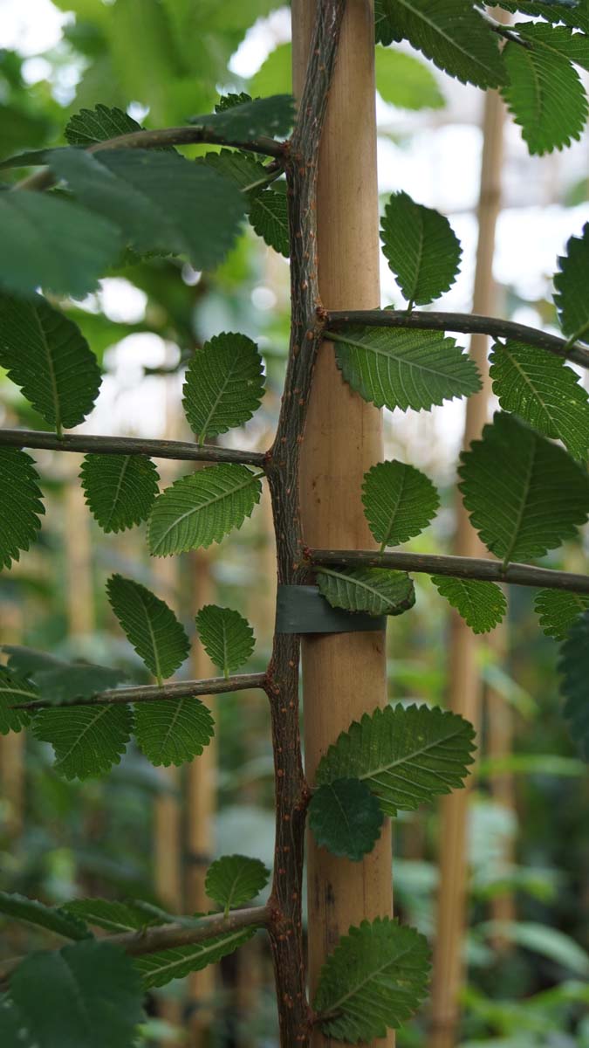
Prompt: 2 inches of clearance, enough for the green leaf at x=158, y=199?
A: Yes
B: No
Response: A

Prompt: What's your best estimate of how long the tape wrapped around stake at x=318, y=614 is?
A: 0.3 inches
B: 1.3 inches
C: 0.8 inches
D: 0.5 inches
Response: B

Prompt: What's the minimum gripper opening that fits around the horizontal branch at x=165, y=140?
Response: 0.2 inches.

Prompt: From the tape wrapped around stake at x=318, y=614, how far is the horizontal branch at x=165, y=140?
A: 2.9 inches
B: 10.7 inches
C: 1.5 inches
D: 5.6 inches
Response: D

